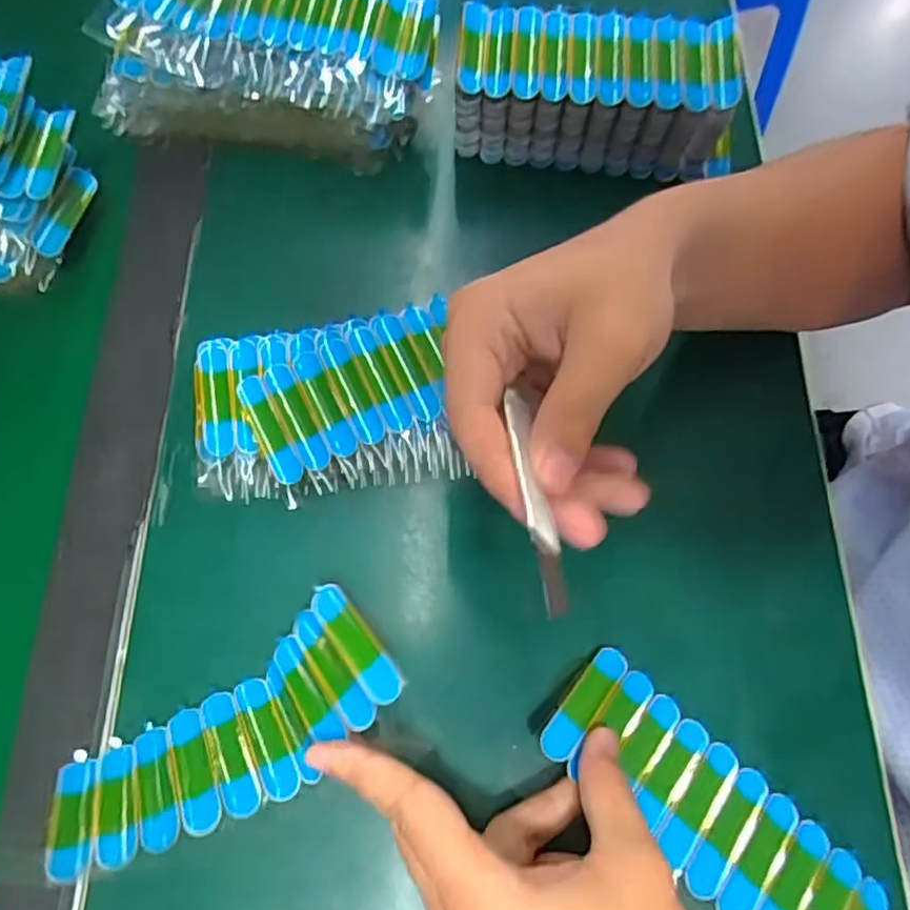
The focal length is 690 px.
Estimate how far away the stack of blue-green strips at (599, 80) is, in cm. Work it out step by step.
Edges: (454, 84), (740, 100)
True size ~ 17.1 cm
Size in the image = sqrt((740 - 454)**2 + (100 - 84)**2) = 286 px
Depth = focal length * true size / size in the image = 690 * 17.1 / 286 = 41.3 cm
